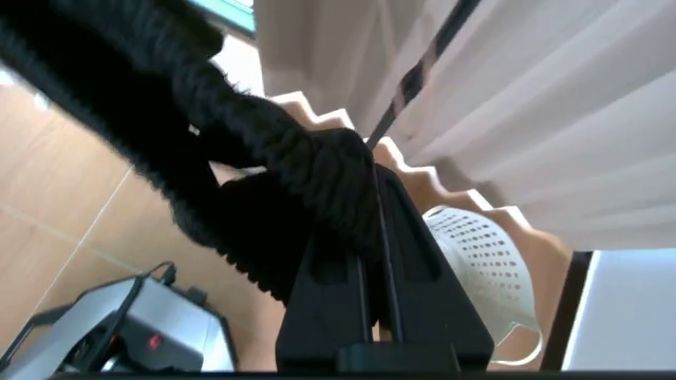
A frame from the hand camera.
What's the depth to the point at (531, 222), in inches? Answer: 52.7 inches
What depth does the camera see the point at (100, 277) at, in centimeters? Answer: 112.5 centimeters
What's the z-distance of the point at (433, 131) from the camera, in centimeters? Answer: 107.0 centimeters
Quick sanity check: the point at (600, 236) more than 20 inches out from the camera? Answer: Yep
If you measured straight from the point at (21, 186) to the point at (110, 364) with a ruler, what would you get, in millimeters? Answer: 705 millimeters
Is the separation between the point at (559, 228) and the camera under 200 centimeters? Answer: Yep
